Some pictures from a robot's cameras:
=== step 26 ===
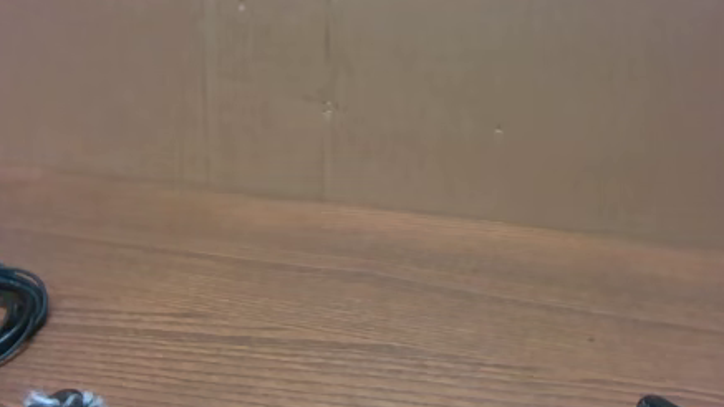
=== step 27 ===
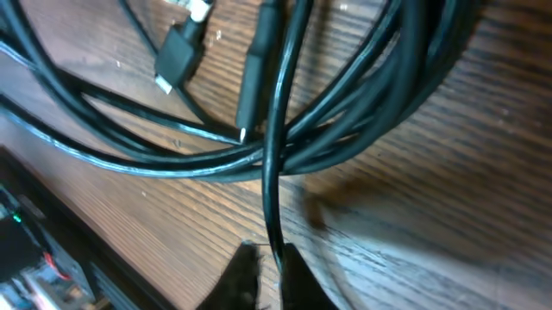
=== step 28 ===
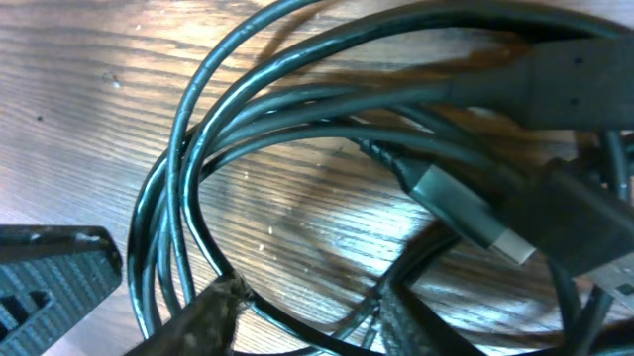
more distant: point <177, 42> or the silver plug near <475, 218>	Point <177, 42>.
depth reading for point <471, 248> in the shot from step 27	7.4 centimeters.
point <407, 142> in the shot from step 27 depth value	7.2 centimeters.
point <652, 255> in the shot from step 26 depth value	56.2 centimeters.
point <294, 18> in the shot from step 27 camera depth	7.0 centimeters.
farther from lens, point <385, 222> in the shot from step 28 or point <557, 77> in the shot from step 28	Point <385, 222> in the shot from step 28.
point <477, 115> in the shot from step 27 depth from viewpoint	6.1 centimeters.
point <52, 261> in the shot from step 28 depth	7.7 centimeters.
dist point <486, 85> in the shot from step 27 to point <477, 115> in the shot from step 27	0.7 centimeters.
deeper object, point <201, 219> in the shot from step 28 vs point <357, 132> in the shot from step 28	Point <201, 219> in the shot from step 28.
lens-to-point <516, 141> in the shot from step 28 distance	7.3 centimeters.
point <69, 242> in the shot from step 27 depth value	27.7 centimeters.
